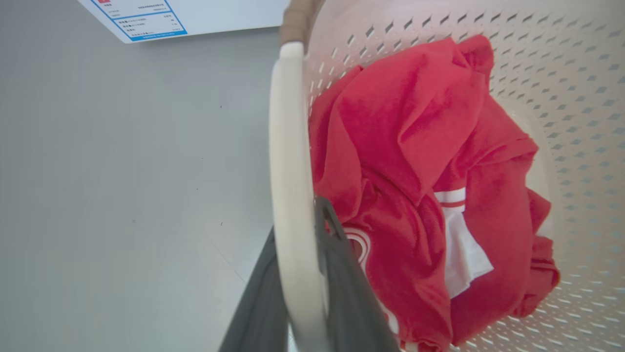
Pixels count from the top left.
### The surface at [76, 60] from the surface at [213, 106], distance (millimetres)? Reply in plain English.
The Euclidean distance from the surface at [76, 60] to the surface at [213, 106] measures 138 mm.

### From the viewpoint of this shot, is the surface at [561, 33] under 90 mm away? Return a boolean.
false

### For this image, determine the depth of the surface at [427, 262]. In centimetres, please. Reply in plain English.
Measured from the camera, the surface at [427, 262] is 15 cm away.

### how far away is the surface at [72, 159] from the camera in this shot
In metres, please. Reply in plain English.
The distance from the camera to the surface at [72, 159] is 0.21 m.

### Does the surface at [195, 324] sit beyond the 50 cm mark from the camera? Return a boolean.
false

